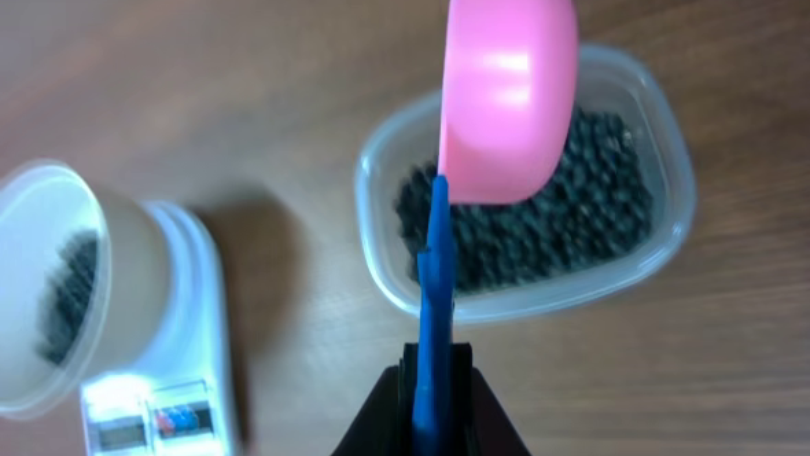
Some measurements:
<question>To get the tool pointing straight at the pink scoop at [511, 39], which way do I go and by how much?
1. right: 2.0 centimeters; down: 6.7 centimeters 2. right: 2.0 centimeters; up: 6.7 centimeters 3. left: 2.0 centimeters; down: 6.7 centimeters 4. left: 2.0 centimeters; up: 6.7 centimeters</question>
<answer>2. right: 2.0 centimeters; up: 6.7 centimeters</answer>
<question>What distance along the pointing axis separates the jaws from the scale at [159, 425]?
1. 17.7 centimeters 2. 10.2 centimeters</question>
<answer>1. 17.7 centimeters</answer>
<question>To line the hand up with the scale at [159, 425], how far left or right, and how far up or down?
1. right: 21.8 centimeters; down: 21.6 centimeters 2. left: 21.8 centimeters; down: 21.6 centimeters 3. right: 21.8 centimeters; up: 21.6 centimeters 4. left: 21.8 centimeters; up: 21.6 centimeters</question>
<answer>2. left: 21.8 centimeters; down: 21.6 centimeters</answer>
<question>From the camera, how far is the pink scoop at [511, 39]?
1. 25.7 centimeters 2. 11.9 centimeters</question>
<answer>2. 11.9 centimeters</answer>
